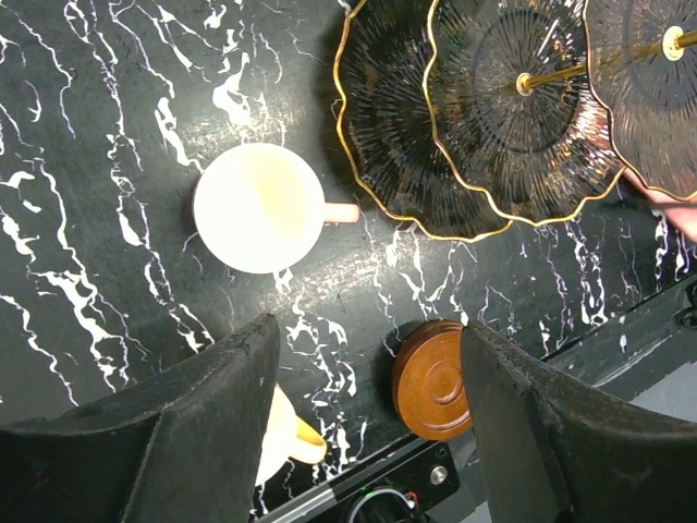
Comparing how far the spot at pixel <390, 268> and the spot at pixel <572, 465> are from the camera, the nearer is the spot at pixel <572, 465>.
Measured in 3D, the distance from the spot at pixel <271, 179> to the spot at pixel <396, 391> is 23.4 cm.
The camera is separated from the spot at pixel <394, 401> by 44.0 cm.
